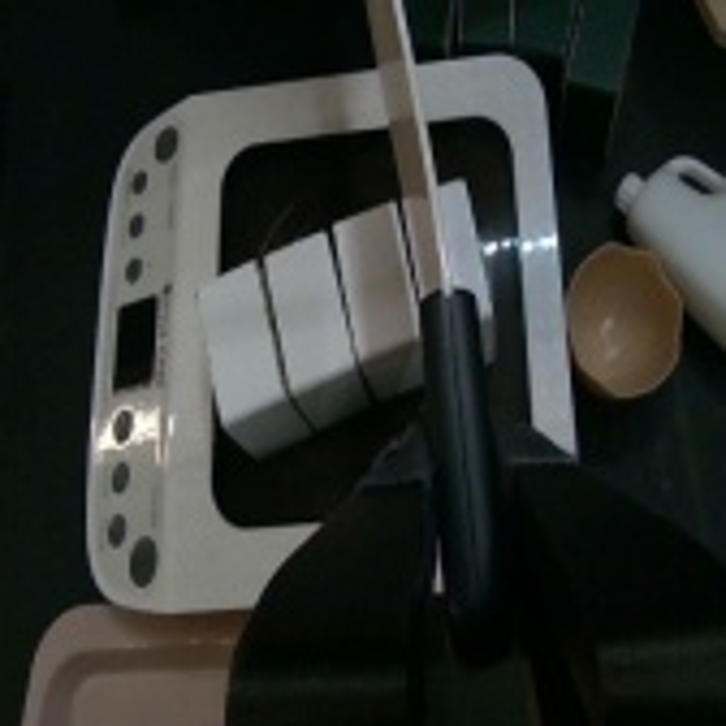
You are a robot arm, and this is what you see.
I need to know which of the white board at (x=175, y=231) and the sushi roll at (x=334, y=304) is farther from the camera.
white board
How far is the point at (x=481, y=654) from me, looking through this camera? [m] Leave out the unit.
0.107
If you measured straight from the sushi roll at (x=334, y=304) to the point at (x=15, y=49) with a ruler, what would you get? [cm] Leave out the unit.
25.7
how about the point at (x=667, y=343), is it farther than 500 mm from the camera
Nope
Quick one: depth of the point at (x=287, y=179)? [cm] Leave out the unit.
28.0
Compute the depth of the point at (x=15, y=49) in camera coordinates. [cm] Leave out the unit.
37.2
